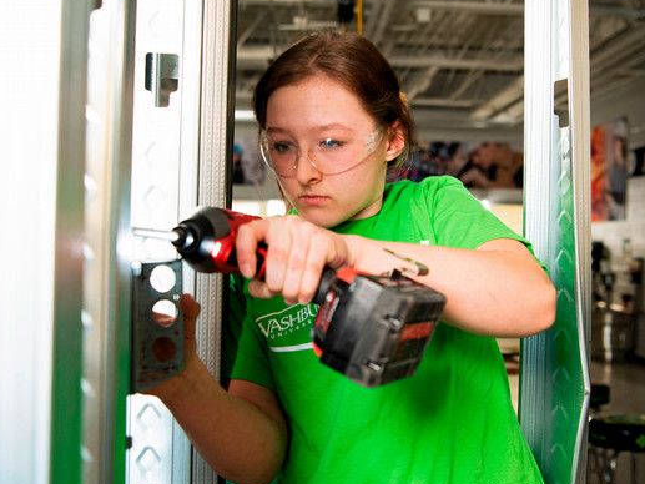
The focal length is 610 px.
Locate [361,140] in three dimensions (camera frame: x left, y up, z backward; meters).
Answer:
(-0.07, 0.18, -1.07)

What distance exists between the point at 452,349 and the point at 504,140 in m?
10.4

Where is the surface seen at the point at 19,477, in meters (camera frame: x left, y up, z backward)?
(0.22, -0.17, -0.46)

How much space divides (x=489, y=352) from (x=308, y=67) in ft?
1.98

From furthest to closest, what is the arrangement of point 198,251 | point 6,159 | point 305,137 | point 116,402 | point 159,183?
point 159,183, point 305,137, point 198,251, point 116,402, point 6,159

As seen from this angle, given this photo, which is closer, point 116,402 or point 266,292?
point 116,402

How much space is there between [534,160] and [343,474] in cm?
75

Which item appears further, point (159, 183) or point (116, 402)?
point (159, 183)

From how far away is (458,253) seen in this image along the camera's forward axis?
2.76ft

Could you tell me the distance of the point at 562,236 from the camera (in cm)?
120

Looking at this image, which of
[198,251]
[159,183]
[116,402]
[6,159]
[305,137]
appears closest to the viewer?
[6,159]

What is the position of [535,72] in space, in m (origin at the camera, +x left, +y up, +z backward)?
(-0.45, 0.36, -1.26)

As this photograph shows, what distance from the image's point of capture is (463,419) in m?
1.05

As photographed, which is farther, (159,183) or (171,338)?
(159,183)

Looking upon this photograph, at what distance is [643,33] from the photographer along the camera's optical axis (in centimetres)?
676

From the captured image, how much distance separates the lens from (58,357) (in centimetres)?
48

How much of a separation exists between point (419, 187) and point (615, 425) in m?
2.95

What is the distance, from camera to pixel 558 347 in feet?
4.12

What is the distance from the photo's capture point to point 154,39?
4.08ft

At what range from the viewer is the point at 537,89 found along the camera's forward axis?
1259 mm

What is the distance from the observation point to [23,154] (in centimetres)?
46

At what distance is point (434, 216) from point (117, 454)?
0.71 metres

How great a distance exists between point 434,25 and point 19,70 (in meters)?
8.20
